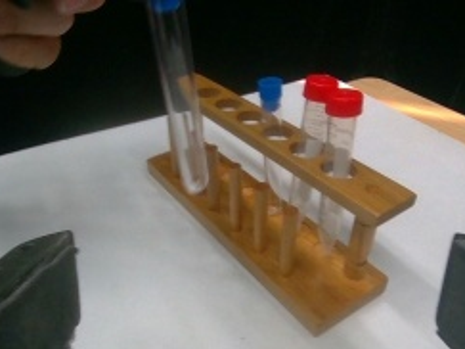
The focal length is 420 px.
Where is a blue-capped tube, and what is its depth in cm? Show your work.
Position in the image: (178, 85)
Edge pixels: (164, 98), (196, 92)
Size in pixels = √((196 - 164)² + (98 - 92)²) = 33 px
Real size ≈ 1.3 cm
Depth = focal length · real size / size in pixels = 420 · 1.3 / 33 = 16.5 cm
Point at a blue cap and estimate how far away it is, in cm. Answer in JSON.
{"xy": [270, 83], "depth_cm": 28.2}
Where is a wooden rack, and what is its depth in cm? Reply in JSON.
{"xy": [324, 282], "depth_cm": 28.5}
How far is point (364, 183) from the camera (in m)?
0.25
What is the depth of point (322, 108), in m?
0.26
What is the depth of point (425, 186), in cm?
38.9
